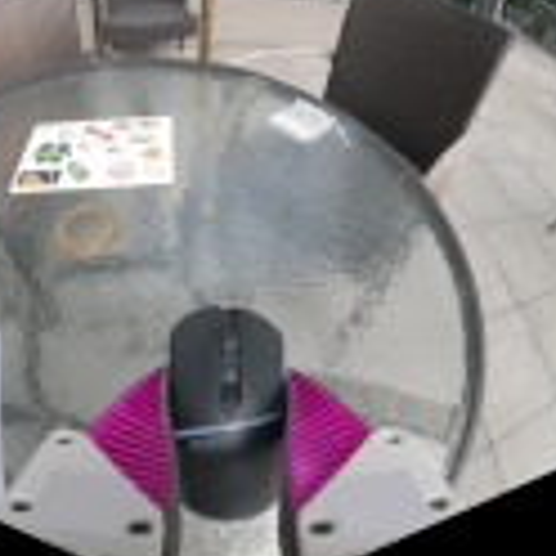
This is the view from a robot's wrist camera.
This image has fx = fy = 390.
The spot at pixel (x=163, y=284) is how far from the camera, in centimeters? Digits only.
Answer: 37.1
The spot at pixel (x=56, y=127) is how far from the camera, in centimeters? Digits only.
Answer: 48.6
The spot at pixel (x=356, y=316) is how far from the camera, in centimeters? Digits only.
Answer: 39.0
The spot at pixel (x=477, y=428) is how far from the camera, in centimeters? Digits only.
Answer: 32.5
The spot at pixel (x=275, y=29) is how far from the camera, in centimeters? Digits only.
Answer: 249.3
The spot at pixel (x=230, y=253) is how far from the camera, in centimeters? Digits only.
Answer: 40.8
